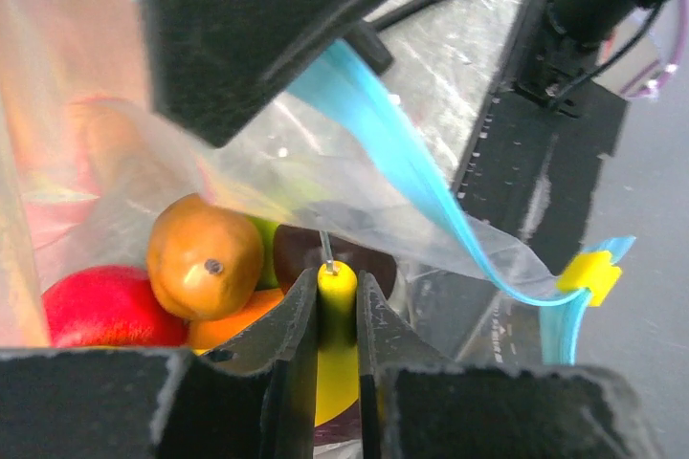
Question: From where this photo was taken, how far away is the orange near (204,251) (centimetres)? Reply in plain English.
Answer: Looks like 19.6 cm.

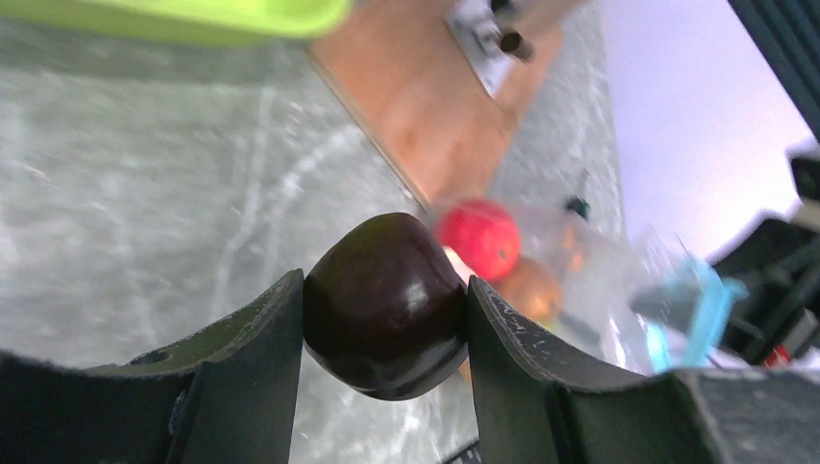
Question: From where this photo was taken, how far away is the red apple (centimetres)? Reply in plain English.
Answer: Looks like 35.0 cm.

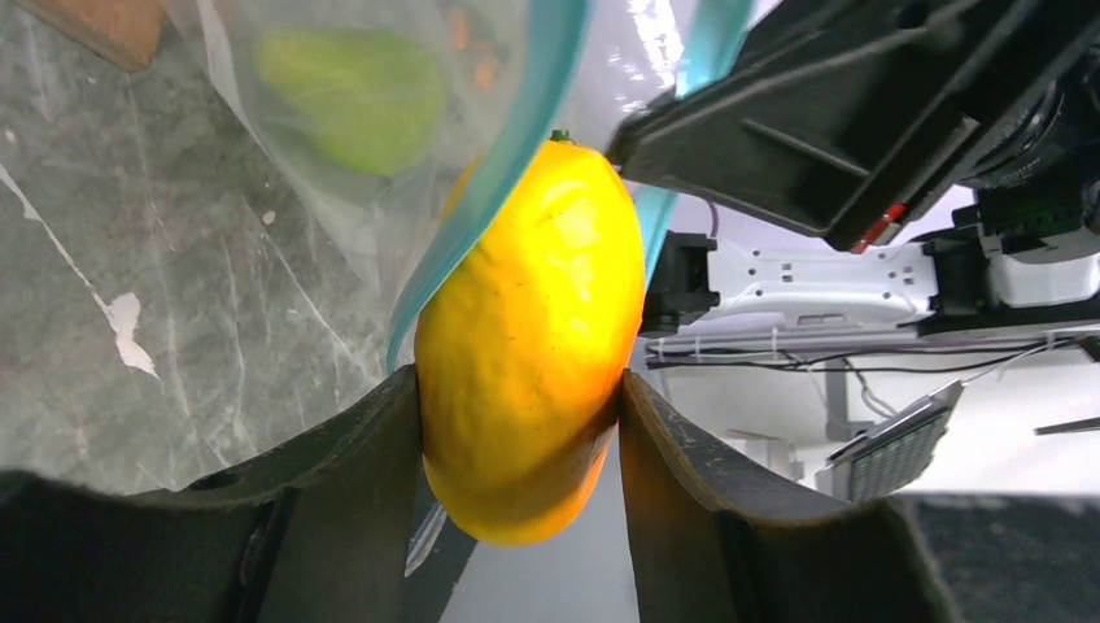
Question: From where this photo was taken, how far away is the oval yellow fruit near (528,323) (centimetres)? Reply in plain English.
Answer: Looks like 11.8 cm.

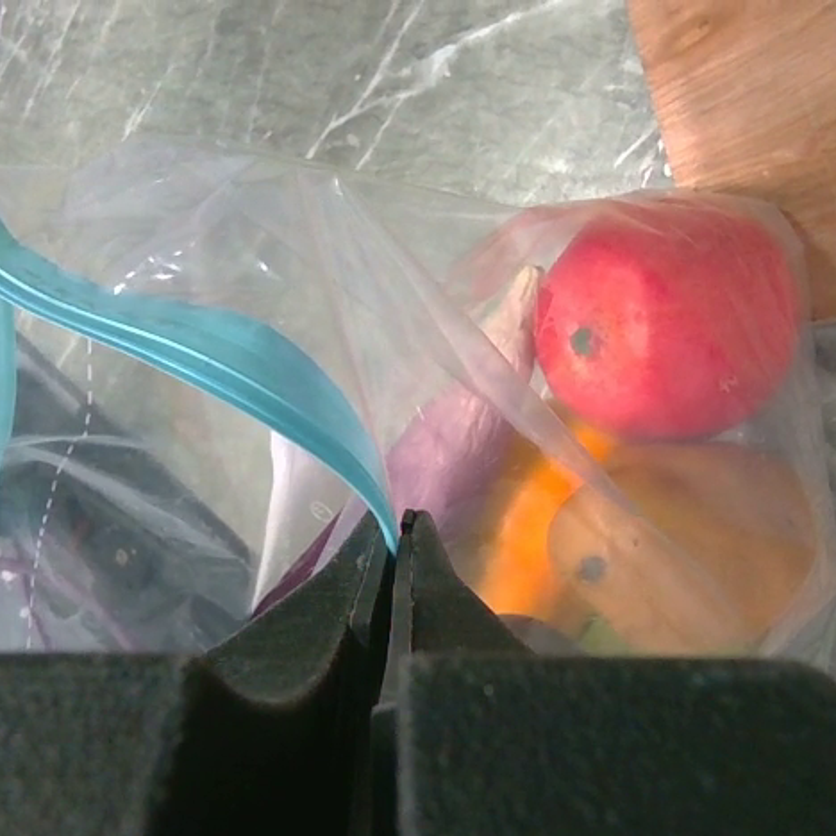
Question: From where this photo was taken, how far away is the red apple (centimetres)? Reply in plain English.
Answer: Looks like 21.7 cm.

